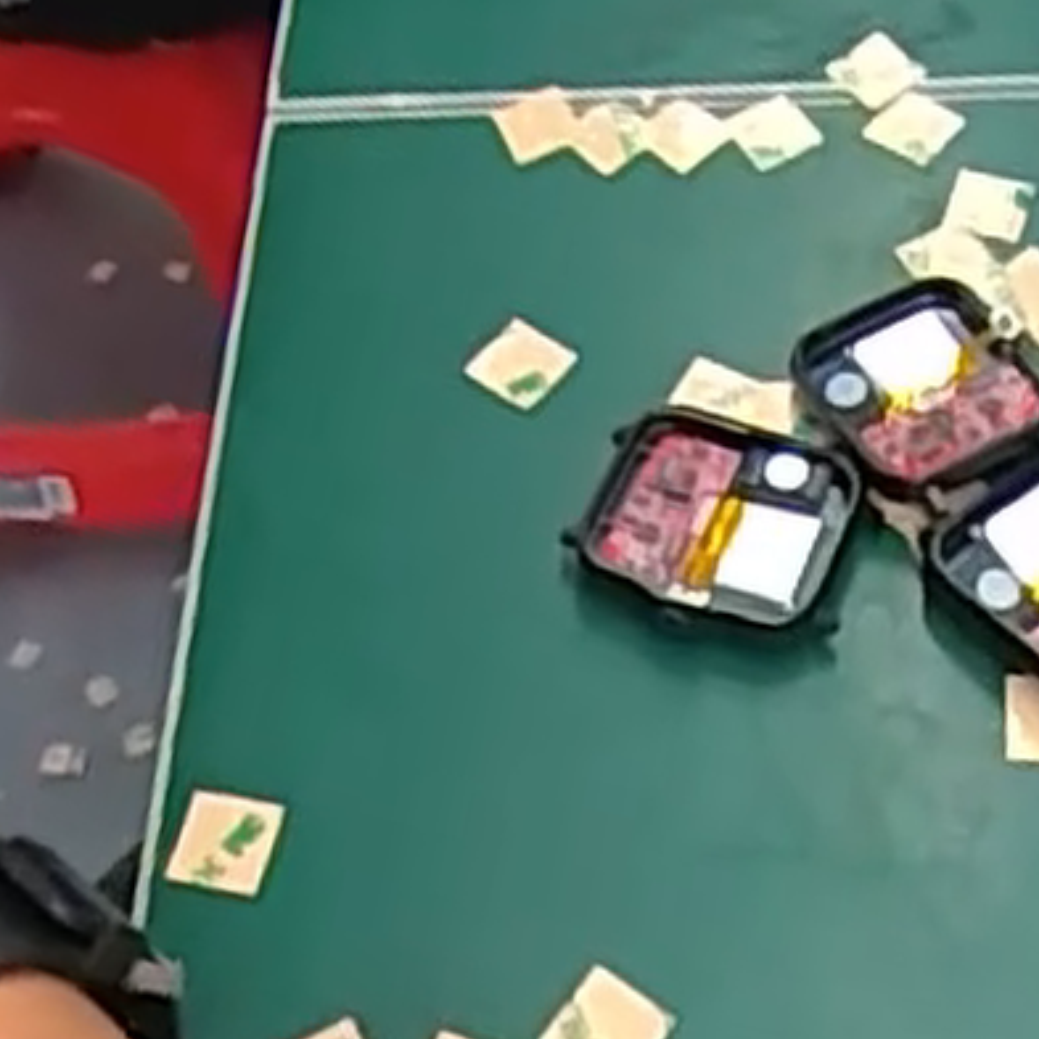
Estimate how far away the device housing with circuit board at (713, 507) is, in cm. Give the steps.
Edges: (596, 485), (839, 567)
Physical span: about 4.4 cm
Apparent span = sqrt((839 - 596)^2 + (567 - 485)^2) = 256 px
Focal length: about 2110 px
Depth = focal length * physical span / apparent span = 2110 * 4.4 / 256 = 36.3 cm
